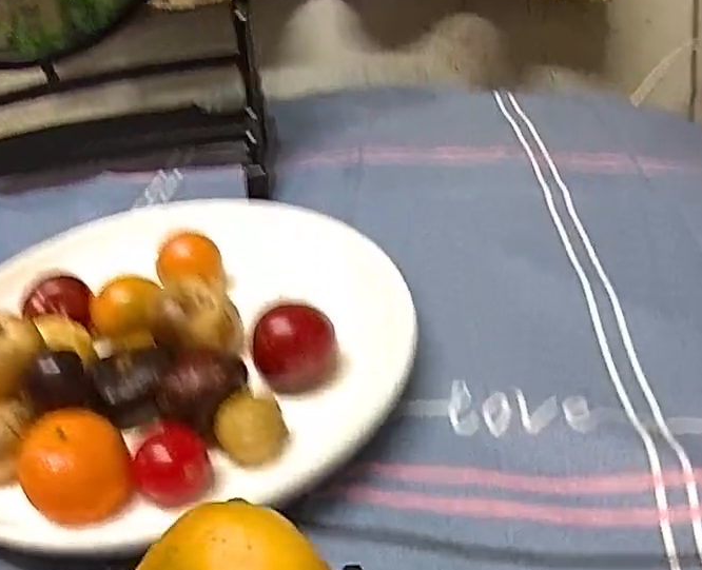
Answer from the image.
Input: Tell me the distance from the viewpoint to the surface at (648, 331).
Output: It's about 12.2 inches away.
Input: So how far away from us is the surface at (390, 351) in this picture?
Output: Roughly 10.7 inches from the viewpoint.
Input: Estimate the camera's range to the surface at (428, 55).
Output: The depth is 43.4 inches.
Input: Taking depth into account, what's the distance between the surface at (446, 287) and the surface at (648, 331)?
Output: I'd say 4.4 inches.
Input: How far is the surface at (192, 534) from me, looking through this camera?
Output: The surface at (192, 534) sits about 3.7 inches away.
